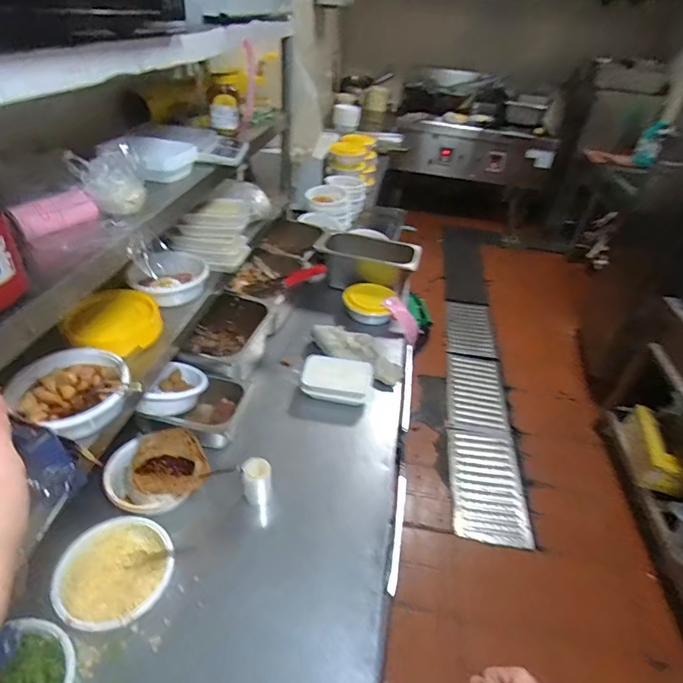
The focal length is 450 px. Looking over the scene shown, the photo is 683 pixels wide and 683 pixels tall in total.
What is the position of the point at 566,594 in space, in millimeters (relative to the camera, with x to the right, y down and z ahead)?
(813, 912, 1614)

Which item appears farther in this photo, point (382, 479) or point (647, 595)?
point (647, 595)

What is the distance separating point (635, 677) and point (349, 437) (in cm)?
129.3

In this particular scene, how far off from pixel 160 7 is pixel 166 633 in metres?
0.918

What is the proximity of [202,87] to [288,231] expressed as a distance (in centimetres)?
53.2

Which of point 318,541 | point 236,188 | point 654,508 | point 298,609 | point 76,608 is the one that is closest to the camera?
point 76,608

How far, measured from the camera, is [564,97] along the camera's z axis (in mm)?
2381

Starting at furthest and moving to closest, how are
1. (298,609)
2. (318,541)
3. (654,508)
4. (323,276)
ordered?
(654,508) → (323,276) → (318,541) → (298,609)

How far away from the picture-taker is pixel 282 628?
0.746 meters

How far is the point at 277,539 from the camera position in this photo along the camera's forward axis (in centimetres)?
85.6

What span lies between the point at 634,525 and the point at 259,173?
2.054 meters

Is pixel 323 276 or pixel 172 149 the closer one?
pixel 172 149

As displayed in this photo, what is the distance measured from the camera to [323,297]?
155.4cm

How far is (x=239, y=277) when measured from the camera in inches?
54.00

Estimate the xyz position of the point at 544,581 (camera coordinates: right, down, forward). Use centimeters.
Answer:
(75.3, 88.9, 165.7)

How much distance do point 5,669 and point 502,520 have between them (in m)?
1.724

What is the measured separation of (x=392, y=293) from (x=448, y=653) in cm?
123.1

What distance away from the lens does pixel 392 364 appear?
4.050 feet

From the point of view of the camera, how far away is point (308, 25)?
2.383m

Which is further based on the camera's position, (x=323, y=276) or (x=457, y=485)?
(x=457, y=485)

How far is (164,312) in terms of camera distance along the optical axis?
3.121ft

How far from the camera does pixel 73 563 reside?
0.721 meters

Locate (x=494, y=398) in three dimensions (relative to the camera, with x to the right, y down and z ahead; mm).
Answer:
(854, 319, 2489)
